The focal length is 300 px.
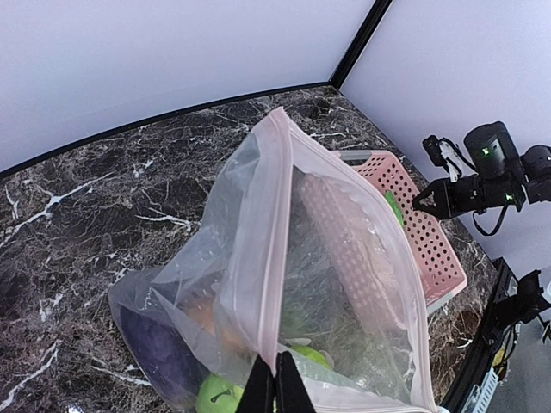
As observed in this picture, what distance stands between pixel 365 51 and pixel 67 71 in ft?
2.497

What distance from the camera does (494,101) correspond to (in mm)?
532

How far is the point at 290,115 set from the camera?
63.5cm

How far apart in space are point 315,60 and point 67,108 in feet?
2.002

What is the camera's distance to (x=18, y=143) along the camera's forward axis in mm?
344

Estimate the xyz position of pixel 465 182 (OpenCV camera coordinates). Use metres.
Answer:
(0.307, -0.039, 0.388)

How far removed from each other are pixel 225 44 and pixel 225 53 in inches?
0.94

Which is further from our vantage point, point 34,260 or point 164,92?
point 164,92

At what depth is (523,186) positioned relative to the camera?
12.06 inches

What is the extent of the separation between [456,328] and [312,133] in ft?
1.658

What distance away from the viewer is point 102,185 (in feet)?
1.294

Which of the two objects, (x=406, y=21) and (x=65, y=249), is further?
(x=406, y=21)

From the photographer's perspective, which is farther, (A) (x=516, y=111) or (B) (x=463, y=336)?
(A) (x=516, y=111)

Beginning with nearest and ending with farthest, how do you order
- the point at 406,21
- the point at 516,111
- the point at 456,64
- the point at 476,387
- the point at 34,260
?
the point at 34,260
the point at 476,387
the point at 516,111
the point at 456,64
the point at 406,21

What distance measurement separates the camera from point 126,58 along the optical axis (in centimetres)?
38.8

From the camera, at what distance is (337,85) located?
0.839m

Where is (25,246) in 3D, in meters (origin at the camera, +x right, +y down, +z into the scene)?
(-0.327, 0.052, 0.302)

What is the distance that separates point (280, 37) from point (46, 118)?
1.594ft

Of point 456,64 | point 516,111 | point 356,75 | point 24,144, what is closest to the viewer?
point 24,144

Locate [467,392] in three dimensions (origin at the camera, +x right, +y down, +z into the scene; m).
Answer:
(0.369, 0.341, 0.382)

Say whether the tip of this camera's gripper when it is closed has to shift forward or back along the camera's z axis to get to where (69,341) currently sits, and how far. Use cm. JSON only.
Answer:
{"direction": "forward", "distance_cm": 17.6}

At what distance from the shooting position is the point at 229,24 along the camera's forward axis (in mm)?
462

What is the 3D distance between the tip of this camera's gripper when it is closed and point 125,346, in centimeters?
28.2

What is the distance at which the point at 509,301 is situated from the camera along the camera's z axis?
1.553 feet

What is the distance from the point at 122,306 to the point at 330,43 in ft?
2.462

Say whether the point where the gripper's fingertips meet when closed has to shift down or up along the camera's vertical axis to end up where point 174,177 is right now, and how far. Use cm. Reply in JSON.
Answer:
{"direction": "up", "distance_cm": 10.1}

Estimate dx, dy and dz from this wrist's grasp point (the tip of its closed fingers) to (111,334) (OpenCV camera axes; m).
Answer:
(-0.187, 0.095, 0.200)
